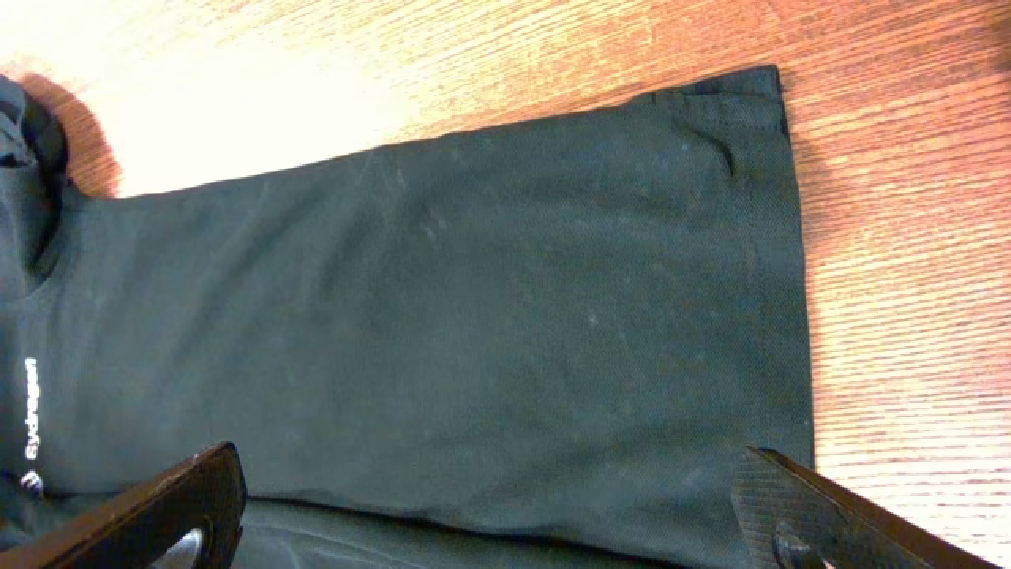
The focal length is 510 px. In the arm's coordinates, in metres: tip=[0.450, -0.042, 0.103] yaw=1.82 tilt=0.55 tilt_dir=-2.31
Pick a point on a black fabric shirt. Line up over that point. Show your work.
Black fabric shirt: pixel (476, 318)
Spot straight below the gripper: (592, 377)
Offset right in the image ≈ -0.050 m
Offset up in the image ≈ 0.022 m
Image right, in the arm's axes = (cos(yaw), sin(yaw)) = (cos(1.82), sin(1.82)) = (-0.247, 0.969)
Image up, in the arm's axes = (-sin(yaw), cos(yaw)) = (-0.969, -0.247)
Move = offset right × image right + offset up × image up = -0.050 × (-0.247, 0.969) + 0.022 × (-0.969, -0.247) = (-0.009, -0.054) m
Goal = tip + move = (0.450, -0.042) + (-0.009, -0.054) = (0.441, -0.096) m
Length of the move = √((-0.009)² + (-0.054)²) = 0.055 m
Already lined up (within 0.02 m)? 0.055 ≥ 0.02, so no
